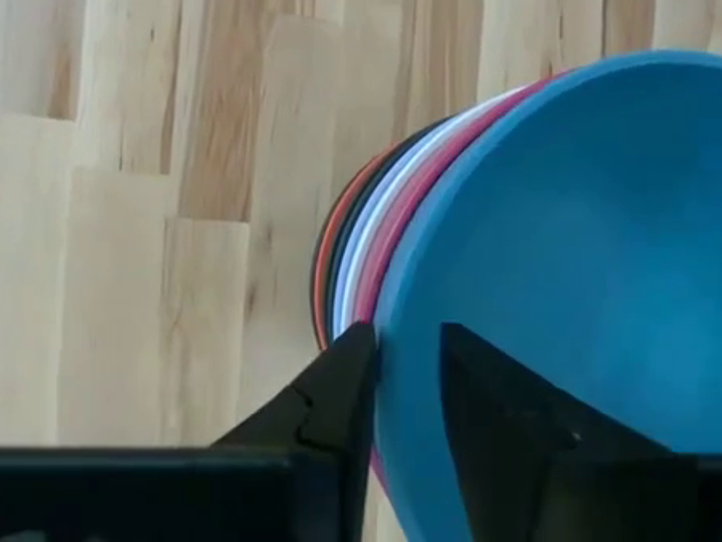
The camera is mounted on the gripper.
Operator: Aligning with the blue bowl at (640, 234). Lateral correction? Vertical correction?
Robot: 0.081 meters right, then 0.003 meters up
